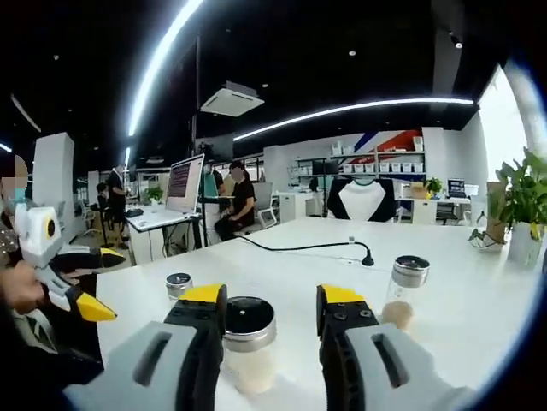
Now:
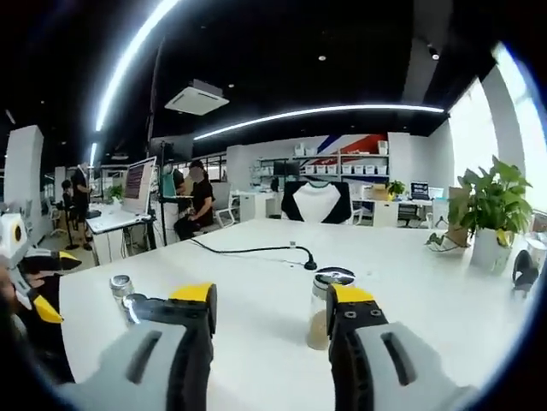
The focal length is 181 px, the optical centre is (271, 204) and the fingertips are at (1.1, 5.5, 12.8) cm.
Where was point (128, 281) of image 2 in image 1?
[189, 280]
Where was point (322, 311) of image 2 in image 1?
[403, 301]
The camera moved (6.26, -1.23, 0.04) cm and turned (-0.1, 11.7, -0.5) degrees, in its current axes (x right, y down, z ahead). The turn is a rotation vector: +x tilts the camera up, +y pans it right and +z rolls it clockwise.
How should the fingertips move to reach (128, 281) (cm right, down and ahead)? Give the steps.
In image 1: (189, 280)
Lens distortion: too large to triangulate
Estimated depth ≈ 20.7 cm
Right of the camera ≈ -23.5 cm
Down from the camera ≈ 12.6 cm
Offset = (right, down, depth) - fingertips = (-23.5, 12.6, 20.7) - (1.1, 5.5, 12.8) = (-24.6, 7.1, 7.9) cm
Is that point where the fingertips would close? no
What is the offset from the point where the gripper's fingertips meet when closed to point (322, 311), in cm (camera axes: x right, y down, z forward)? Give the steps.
In image 1: (403, 301)
Lens distortion: too large to triangulate
Estimated depth ≈ 19.1 cm
Right of the camera ≈ 6.4 cm
Down from the camera ≈ 13.3 cm
Offset = (right, down, depth) - fingertips = (6.4, 13.3, 19.1) - (1.1, 5.5, 12.8) = (5.3, 7.8, 6.3) cm
Is that point where the fingertips would close? no
